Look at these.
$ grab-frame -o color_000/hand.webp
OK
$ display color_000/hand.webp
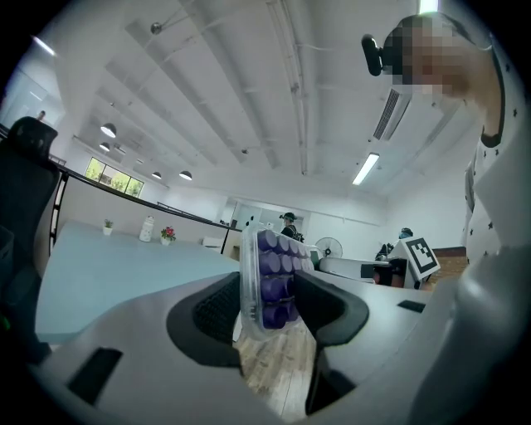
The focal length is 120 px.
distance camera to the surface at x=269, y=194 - 4.29 m
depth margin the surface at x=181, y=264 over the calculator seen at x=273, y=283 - 0.52 m
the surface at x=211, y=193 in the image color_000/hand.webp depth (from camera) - 5.22 m
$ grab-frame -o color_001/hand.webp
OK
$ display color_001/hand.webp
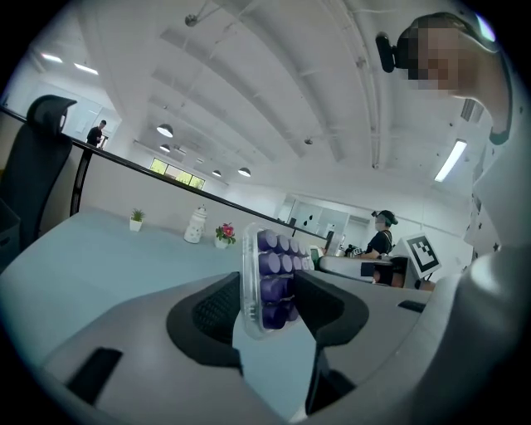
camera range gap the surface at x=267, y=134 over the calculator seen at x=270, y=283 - 3.68 m
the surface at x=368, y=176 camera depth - 2.91 m
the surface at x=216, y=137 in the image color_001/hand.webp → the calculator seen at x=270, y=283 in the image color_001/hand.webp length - 5.41 m
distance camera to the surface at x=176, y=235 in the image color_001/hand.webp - 0.54 m
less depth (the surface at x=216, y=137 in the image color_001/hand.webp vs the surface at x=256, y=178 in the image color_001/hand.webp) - the surface at x=216, y=137 in the image color_001/hand.webp
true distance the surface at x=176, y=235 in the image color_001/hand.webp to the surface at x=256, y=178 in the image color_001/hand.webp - 5.53 m
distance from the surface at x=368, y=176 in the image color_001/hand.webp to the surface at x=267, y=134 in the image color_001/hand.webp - 3.35 m
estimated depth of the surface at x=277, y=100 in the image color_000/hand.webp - 2.06 m
